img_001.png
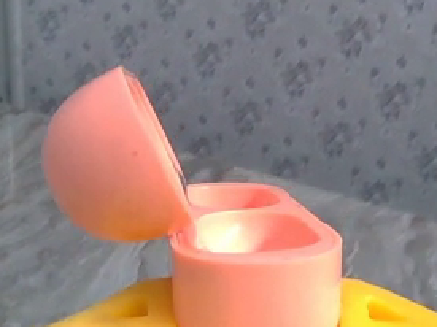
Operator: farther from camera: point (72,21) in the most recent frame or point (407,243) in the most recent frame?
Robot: point (72,21) in the most recent frame
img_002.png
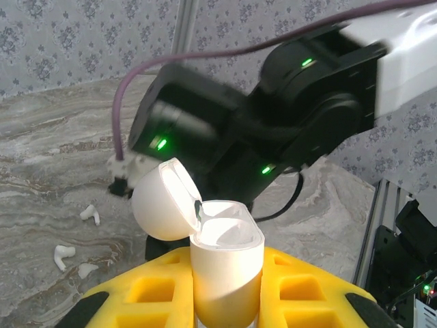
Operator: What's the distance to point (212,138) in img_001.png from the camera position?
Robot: 821 millimetres
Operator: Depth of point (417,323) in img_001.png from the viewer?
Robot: 77 millimetres
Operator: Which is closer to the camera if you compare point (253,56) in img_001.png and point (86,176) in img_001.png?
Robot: point (86,176) in img_001.png
